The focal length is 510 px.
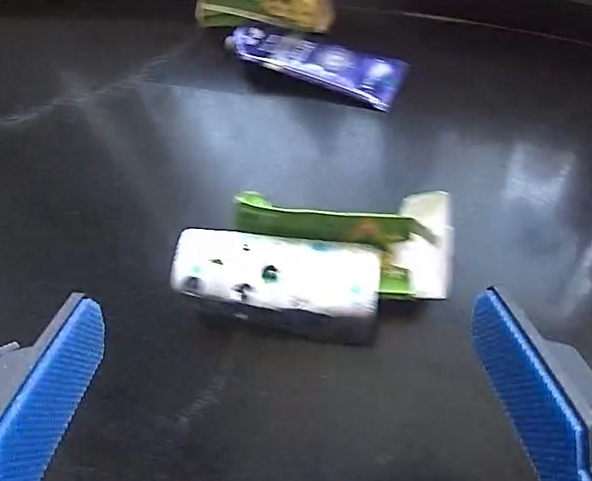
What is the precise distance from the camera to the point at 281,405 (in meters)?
0.272

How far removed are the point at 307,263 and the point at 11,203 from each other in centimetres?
27.3

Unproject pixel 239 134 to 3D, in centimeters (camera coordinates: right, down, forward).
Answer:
(-4.2, -7.8, 37.0)

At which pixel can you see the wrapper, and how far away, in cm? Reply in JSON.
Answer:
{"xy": [280, 278], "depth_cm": 27.0}

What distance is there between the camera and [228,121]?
1.242ft

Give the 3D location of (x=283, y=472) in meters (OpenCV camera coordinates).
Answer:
(-0.006, 0.125, 0.253)

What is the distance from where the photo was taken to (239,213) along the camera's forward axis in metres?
0.281

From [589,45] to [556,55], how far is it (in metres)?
0.037

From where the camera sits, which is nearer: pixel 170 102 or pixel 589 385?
pixel 589 385

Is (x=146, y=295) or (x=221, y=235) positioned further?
(x=146, y=295)

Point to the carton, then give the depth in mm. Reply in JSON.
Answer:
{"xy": [338, 229], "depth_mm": 273}

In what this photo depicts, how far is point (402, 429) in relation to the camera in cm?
25.3

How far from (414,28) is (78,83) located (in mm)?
319

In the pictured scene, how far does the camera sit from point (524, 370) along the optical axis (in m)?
0.093

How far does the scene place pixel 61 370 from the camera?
9.6 cm

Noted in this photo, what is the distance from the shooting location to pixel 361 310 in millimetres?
260

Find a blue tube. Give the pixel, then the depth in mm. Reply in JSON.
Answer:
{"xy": [321, 64], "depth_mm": 371}

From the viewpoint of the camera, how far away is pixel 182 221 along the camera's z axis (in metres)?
0.342

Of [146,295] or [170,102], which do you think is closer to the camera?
[146,295]

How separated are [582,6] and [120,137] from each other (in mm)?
392
